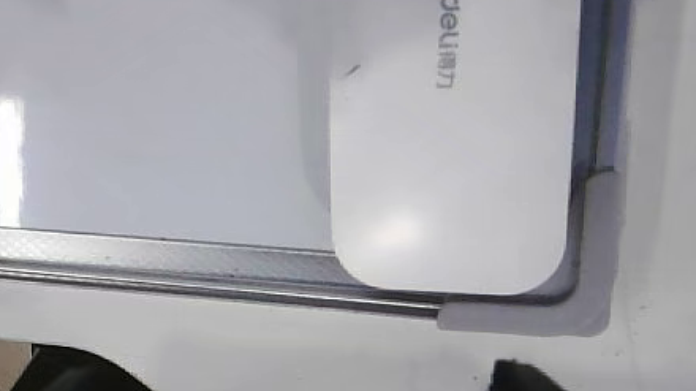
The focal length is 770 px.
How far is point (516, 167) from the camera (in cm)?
19.6
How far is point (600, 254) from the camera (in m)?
0.22
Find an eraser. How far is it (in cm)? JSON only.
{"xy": [454, 92], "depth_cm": 19.4}
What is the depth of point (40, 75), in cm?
25.8
